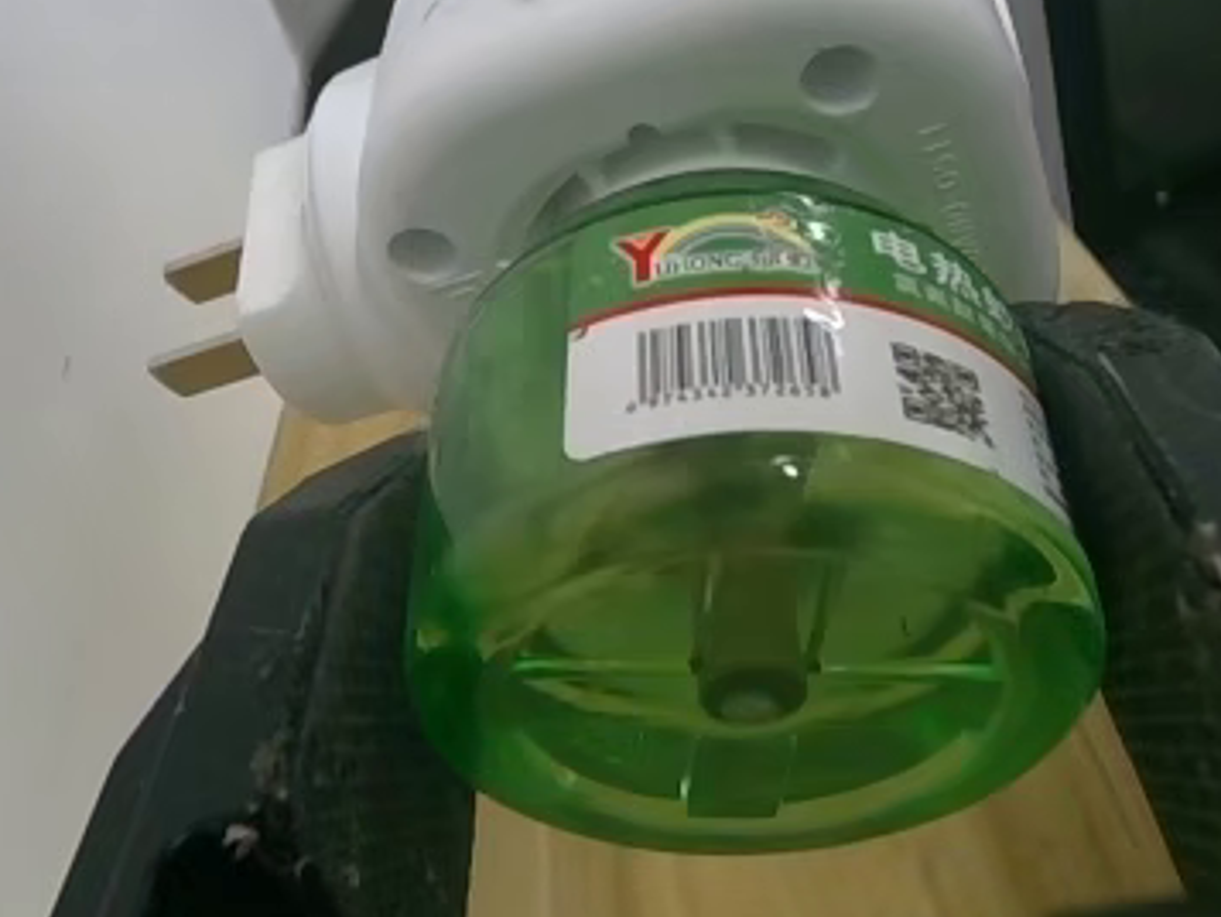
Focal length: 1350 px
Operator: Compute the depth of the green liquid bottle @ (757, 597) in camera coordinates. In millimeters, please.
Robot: 76 mm
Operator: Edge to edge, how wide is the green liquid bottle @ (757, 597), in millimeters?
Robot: 39 mm
